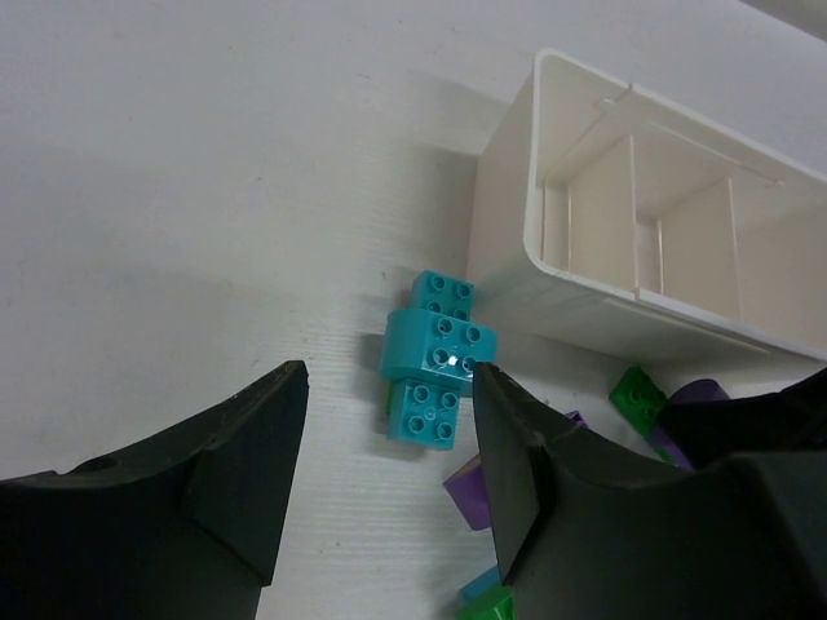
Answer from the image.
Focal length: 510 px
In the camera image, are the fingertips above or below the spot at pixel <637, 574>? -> above
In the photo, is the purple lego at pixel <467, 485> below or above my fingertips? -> below
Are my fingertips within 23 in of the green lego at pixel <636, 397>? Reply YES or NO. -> YES
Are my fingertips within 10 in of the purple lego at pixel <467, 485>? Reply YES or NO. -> YES
